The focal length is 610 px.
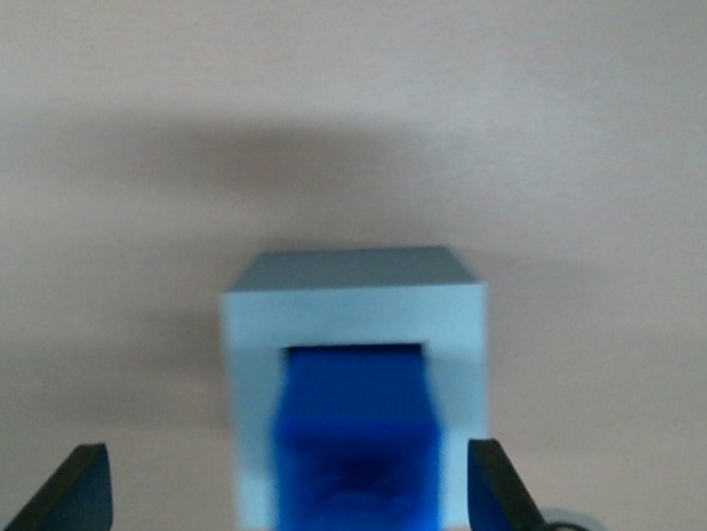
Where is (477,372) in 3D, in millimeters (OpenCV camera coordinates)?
(43, 37, 215)

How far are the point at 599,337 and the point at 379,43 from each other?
0.17 meters

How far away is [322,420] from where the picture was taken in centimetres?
16.1

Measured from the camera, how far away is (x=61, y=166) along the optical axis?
286 millimetres

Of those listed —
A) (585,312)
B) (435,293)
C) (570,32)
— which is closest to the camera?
(435,293)

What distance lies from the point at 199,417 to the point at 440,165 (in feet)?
0.57

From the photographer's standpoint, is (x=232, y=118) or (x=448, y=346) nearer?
(x=448, y=346)

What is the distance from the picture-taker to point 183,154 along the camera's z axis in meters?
0.28

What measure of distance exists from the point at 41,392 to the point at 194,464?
0.09 meters

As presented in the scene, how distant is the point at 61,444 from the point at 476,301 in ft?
0.76

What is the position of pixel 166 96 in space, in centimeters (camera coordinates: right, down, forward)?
(-8.9, -8.1, 28.0)

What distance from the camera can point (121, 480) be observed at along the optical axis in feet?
1.02

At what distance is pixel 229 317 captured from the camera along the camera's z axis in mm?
213

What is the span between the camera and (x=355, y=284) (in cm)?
21.8

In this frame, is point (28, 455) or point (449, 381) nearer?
point (449, 381)

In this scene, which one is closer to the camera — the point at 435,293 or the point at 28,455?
the point at 435,293

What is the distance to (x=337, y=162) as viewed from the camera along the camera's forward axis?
284 mm

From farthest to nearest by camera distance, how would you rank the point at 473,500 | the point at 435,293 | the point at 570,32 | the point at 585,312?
the point at 585,312 > the point at 570,32 > the point at 435,293 > the point at 473,500

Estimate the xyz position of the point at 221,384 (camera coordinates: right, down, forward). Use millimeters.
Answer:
(-66, 59, 303)

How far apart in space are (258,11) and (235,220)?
0.10 meters

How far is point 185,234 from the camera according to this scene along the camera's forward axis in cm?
29.1

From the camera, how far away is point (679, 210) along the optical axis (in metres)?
0.29

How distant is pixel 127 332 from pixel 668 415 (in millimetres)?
269
